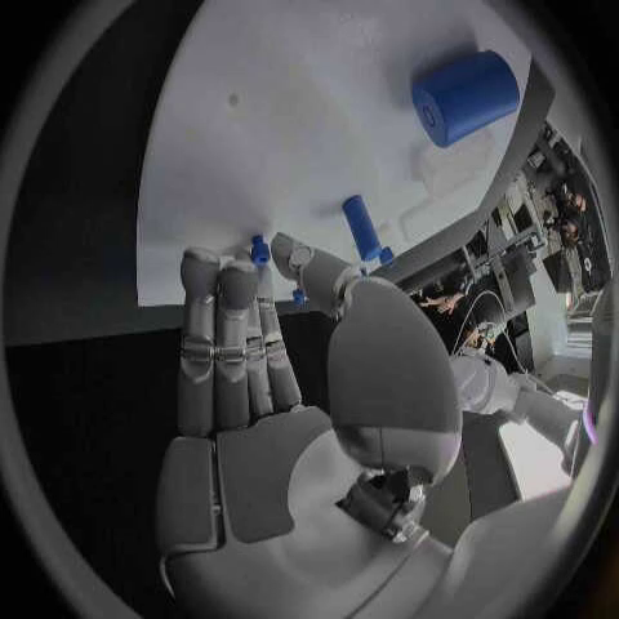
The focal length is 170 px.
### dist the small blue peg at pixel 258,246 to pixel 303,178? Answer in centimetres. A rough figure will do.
5 cm.

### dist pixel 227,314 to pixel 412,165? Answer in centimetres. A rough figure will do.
16 cm.

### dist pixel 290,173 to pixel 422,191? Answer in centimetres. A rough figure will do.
15 cm.

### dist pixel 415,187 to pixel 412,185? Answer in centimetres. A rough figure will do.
1 cm.

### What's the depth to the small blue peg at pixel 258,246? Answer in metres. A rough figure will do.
0.12 m.

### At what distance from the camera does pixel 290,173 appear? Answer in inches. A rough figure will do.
4 in.

